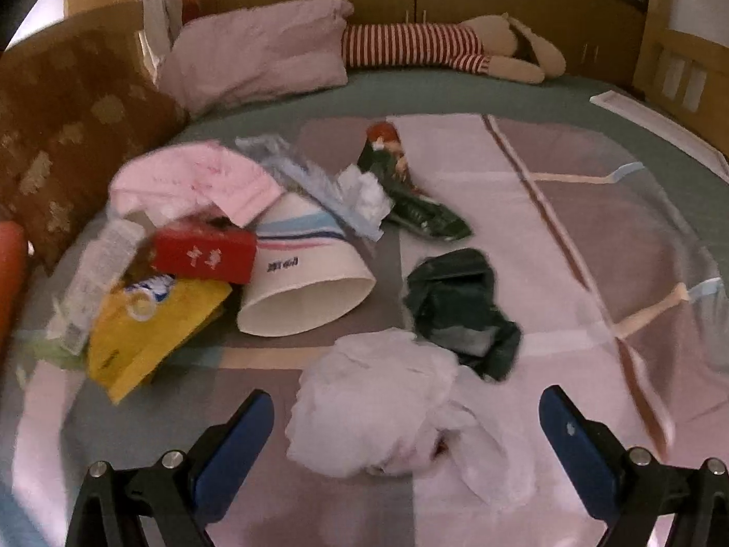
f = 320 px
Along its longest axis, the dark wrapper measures 7.2 cm.
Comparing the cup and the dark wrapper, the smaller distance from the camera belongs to the dark wrapper.
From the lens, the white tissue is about 11.6 cm away.
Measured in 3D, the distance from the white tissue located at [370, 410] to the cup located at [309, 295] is 11.4 cm.
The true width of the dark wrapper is 3.7 cm.
